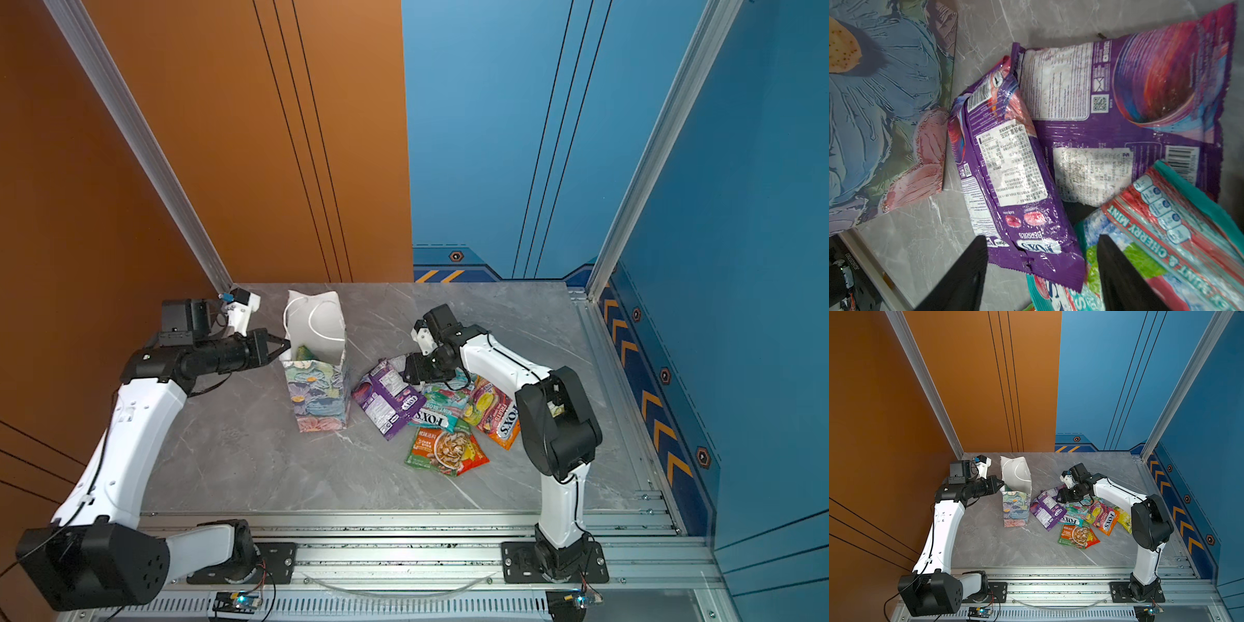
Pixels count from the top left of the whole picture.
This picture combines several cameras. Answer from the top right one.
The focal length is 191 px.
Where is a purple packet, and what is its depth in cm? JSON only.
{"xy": [1008, 163], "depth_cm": 14.8}
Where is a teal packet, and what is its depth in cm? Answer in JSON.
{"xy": [1173, 235], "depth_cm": 11.7}
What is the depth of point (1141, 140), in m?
0.133
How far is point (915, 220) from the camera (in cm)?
27.8
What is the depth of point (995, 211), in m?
0.171
